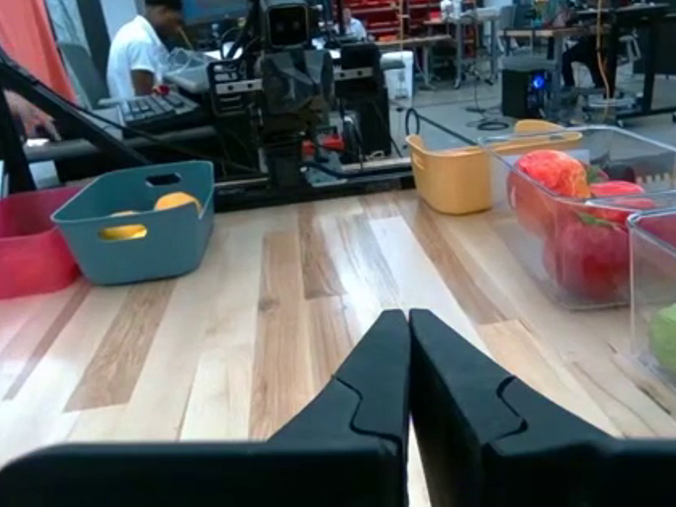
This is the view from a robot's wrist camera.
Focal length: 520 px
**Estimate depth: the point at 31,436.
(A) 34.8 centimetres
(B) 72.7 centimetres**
A

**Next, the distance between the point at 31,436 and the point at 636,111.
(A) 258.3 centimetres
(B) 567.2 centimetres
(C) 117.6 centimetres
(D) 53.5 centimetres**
B

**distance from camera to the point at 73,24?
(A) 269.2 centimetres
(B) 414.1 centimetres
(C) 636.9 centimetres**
B

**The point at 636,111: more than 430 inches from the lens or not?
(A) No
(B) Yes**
A

